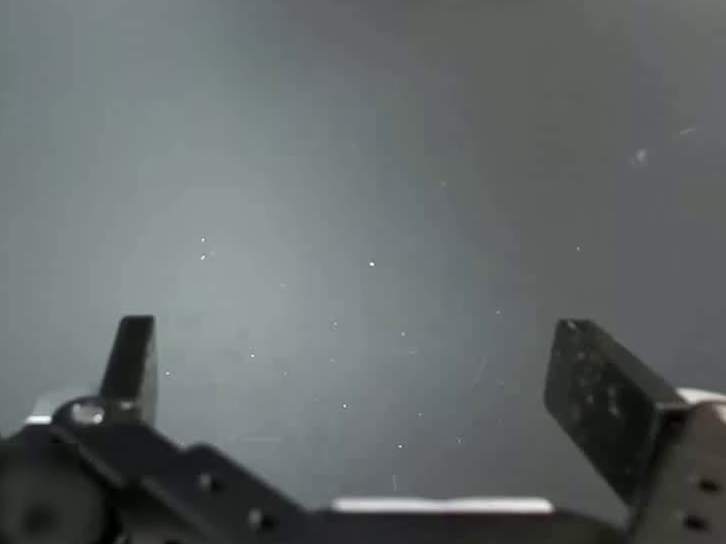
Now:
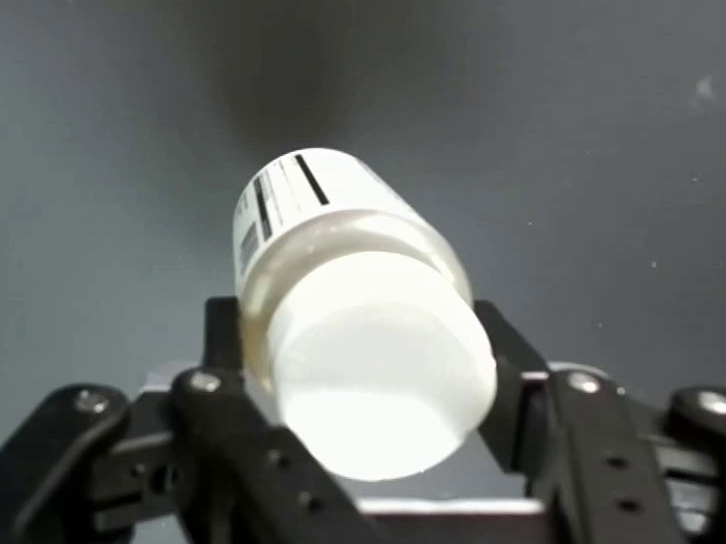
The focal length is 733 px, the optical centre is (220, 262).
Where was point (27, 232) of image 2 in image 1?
[219, 110]
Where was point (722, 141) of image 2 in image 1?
[641, 187]
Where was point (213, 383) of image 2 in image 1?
on the gripper
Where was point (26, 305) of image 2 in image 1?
[200, 157]
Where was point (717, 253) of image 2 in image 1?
[616, 252]
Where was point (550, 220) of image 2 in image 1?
[531, 203]
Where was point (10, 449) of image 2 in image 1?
on the gripper
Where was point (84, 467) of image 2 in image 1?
on the gripper
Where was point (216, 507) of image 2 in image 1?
on the gripper
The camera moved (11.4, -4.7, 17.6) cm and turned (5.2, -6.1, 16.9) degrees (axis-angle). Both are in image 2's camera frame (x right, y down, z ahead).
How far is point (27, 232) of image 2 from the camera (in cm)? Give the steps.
In image 1: (219, 110)
Lens distortion: small
Without the rotation = (219, 110) rotated by (-5.2, 6.1, -16.9) degrees = (262, 172)
Parallax in x = 262 - 27 = 235 px
Pixels from centre = 262 - 220 = 42 px
Depth = (focal length · move right - pixels from centre · move ahead) / parallax = (733 · 11.4 - 42 · 17.6) / 235 = (8356.2 - 739.2) / 235 = 7617 / 235 = 32.4 cm
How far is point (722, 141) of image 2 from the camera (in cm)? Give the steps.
In image 1: (641, 187)
Lens distortion: small
Without the rotation = (641, 187) rotated by (-5.2, 6.1, -16.9) degrees = (711, 113)
Parallax in y = 113 - 141 = -28 px
Pixels from centre = 113 - 262 = -149 px
Depth = (focal length · move down - pixels from centre · move ahead) / parallax = (733 · (-4.7) - (-149) · 17.6) / (-28) = (-3445.1 - (-2622.4)) / (-28) = -822.7 / (-28) = 29.4 cm
